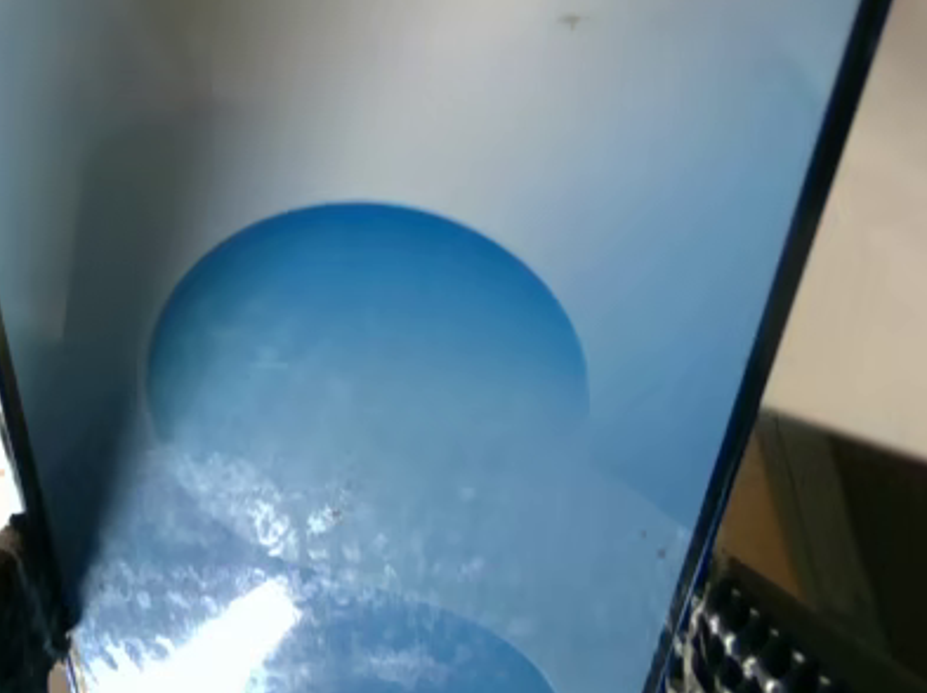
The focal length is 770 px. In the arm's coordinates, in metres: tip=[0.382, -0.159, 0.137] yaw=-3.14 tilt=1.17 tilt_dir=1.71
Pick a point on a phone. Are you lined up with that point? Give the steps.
Phone: at (397, 135)
Where the gripper would land, going straight down: (362, 580)
Error right in the image ≈ 0.017 m
Error up in the image ≈ 0.031 m
Image right, in the arm's axes = (cos(yaw), sin(yaw)) = (cos(-3.14), sin(-3.14)) = (-1.000, -0.002)
Image up, in the arm's axes = (-sin(yaw), cos(yaw)) = (0.002, -1.000)
Move = error right × image right + error up × image up = 0.017 × (-1.000, -0.002) + 0.031 × (0.002, -1.000) = (-0.017, -0.031) m
Target = tip + move = (0.382, -0.159) + (-0.017, -0.031) = (0.365, -0.190) m
Distance to move = √((-0.017)² + (-0.031)²) = 0.035 m
Lined up (within 0.02 m)? 0.035 ≥ 0.02, so no
